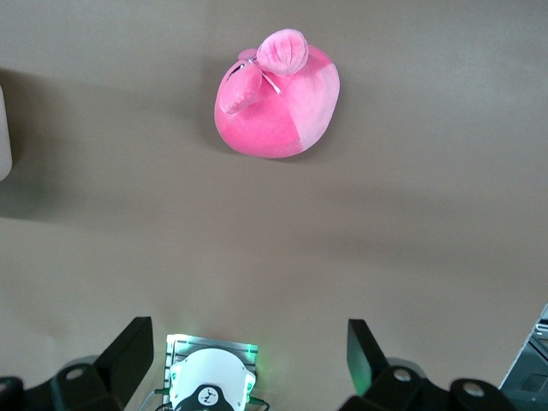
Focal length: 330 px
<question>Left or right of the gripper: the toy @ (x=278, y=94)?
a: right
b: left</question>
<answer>a</answer>
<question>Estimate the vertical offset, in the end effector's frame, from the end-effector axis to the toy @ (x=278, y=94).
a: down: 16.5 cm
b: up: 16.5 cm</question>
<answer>b</answer>
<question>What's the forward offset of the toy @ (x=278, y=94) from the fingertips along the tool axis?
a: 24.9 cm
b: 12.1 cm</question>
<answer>a</answer>
